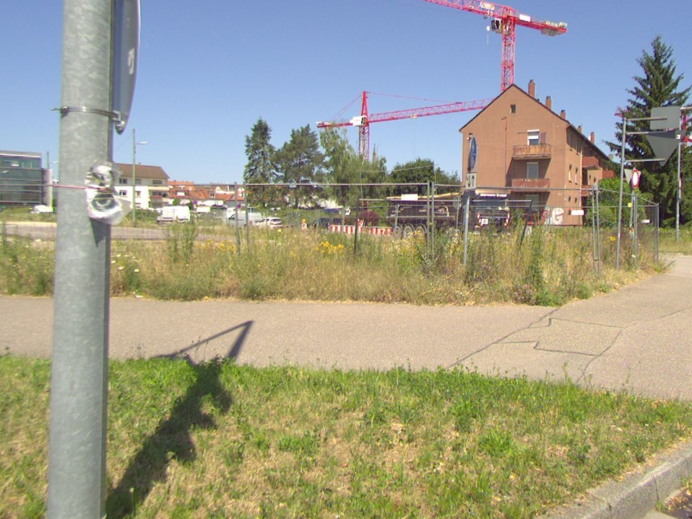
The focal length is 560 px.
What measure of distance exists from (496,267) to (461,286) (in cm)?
84

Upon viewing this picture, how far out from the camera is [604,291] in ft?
33.8

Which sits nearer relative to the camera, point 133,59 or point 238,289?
point 133,59

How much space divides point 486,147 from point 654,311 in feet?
141

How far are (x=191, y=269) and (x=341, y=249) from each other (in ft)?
10.3

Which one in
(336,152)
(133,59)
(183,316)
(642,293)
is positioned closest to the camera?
(133,59)

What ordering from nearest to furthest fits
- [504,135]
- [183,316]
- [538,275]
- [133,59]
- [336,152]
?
[133,59], [183,316], [538,275], [504,135], [336,152]

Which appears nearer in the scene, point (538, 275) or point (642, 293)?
point (538, 275)

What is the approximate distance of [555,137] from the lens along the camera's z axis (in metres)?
46.4

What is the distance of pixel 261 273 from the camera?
10.0 metres

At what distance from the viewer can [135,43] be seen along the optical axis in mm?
2034

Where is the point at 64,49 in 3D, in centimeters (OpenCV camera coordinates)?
(-104, -75, 211)

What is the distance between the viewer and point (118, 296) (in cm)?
969

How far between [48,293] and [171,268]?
202 cm

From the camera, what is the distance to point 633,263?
509 inches

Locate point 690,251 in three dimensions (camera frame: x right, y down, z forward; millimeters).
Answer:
(16604, -347, 25862)

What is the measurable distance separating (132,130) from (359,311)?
5177 cm

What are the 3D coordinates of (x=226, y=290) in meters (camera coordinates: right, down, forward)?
(-2.01, 0.49, 9.70)

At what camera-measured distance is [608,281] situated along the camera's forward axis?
1052 cm

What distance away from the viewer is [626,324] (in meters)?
7.73

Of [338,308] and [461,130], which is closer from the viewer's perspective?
[338,308]

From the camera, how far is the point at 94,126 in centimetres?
212

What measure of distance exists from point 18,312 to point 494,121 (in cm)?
4632
